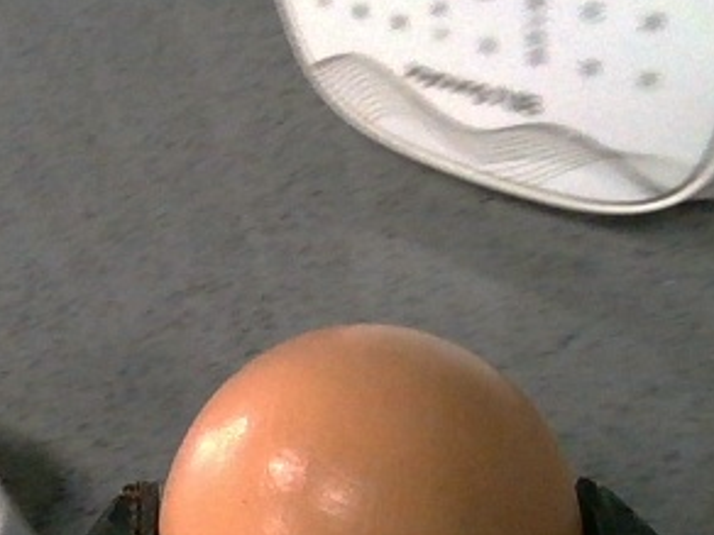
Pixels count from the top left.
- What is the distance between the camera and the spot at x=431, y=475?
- 8.7 cm
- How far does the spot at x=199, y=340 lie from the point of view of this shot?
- 32.3 cm
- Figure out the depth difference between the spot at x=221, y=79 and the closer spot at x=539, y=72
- 16.2 cm
